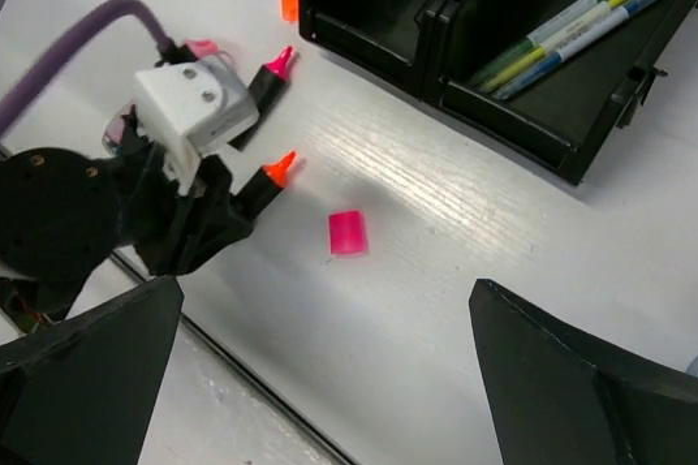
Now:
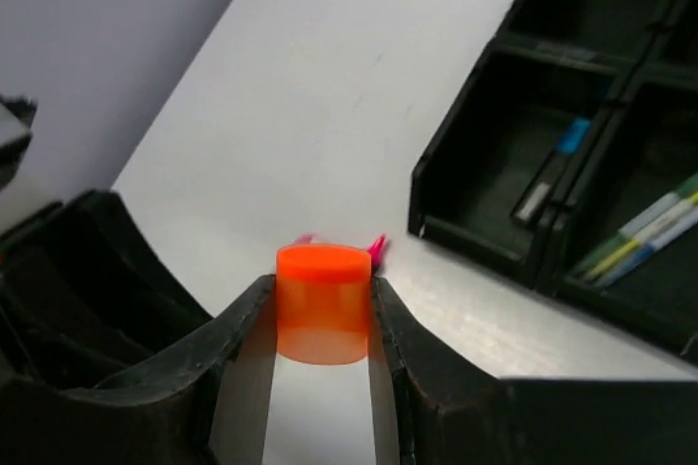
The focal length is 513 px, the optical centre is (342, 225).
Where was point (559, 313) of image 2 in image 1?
[451, 129]
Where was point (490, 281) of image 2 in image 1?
[385, 94]
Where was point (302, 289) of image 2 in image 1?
moved
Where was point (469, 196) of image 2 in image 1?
out of view
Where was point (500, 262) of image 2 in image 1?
[389, 66]
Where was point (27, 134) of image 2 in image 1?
out of view
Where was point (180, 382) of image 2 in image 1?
on the gripper
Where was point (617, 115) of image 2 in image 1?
out of view
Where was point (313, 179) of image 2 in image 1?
out of view
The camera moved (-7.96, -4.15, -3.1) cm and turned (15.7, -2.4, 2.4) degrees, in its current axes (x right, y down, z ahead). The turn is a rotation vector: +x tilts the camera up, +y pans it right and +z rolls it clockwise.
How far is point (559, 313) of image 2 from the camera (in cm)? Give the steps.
In image 1: (451, 129)
Lens distortion: small
Without the rotation = (451, 129) rotated by (-15.7, 2.4, -2.4) degrees = (471, 266)
Shift in x = 471 - 559 = -88 px
Pixels from centre = 471 - 342 = 129 px
Depth = (focal length * move right - pixels from centre * move ahead) / shift = (513 * (-7.96) - 129 * (-3.1)) / (-88) = (-4083.48 - (-399.9)) / (-88) = -3683.58 / (-88) = 41.9 cm
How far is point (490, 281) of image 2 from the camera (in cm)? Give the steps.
In image 1: (385, 94)
Lens distortion: small
Without the rotation = (385, 94) rotated by (-15.7, 2.4, -2.4) degrees = (403, 235)
Shift in x = 403 - 490 = -87 px
Pixels from centre = 403 - 342 = 61 px
Depth = (focal length * move right - pixels from centre * move ahead) / shift = (513 * (-7.96) - 61 * (-3.1)) / (-87) = (-4083.48 - (-189.1)) / (-87) = -3894.38 / (-87) = 44.8 cm
